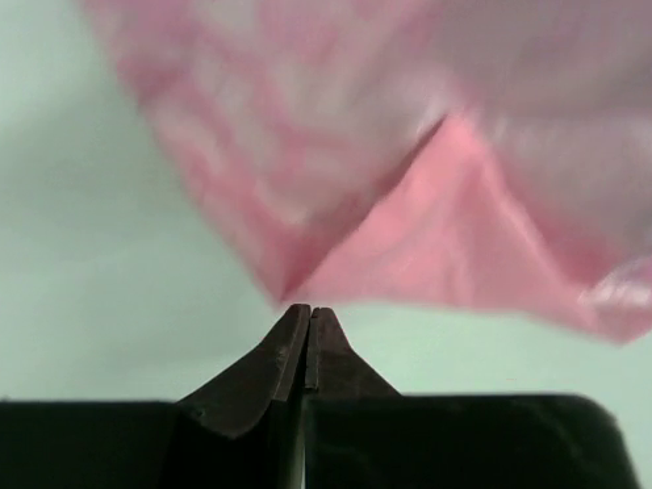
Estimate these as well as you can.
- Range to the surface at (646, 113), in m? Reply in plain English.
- From where the picture was taken, the surface at (646, 113) is about 0.152 m away.
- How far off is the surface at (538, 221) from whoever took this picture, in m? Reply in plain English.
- The distance between the lens and the surface at (538, 221) is 0.177 m.
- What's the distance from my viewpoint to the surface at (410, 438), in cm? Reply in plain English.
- The surface at (410, 438) is at a depth of 3.2 cm.
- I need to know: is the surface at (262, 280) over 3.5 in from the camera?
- yes
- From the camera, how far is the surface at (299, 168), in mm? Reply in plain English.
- The surface at (299, 168) is at a depth of 177 mm.
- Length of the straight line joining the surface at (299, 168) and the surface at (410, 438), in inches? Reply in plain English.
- Straight-line distance, the surface at (299, 168) to the surface at (410, 438): 5.9 in.
